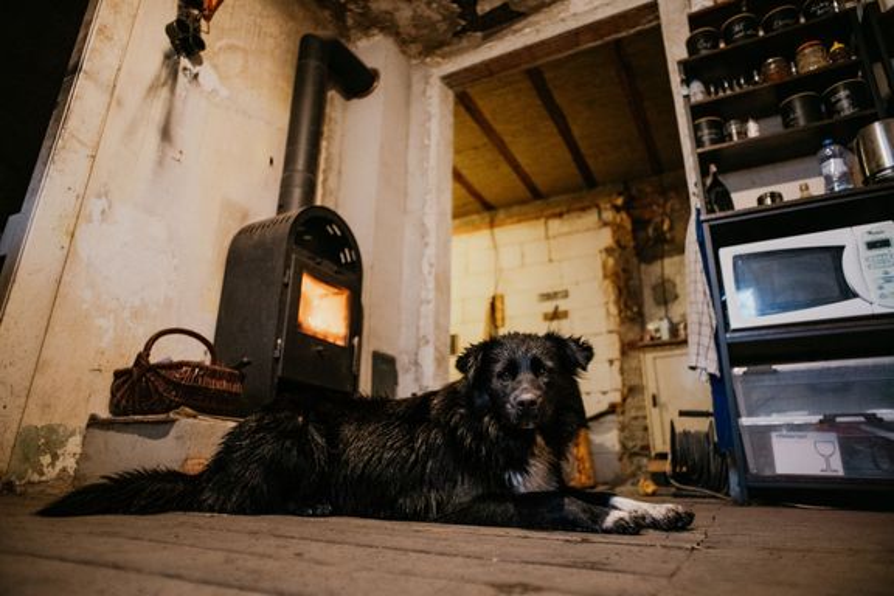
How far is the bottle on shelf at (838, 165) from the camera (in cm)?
255.7
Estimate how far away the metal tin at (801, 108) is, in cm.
273.0
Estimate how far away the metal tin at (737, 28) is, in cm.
299.0
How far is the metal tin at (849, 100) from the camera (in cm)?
259.4
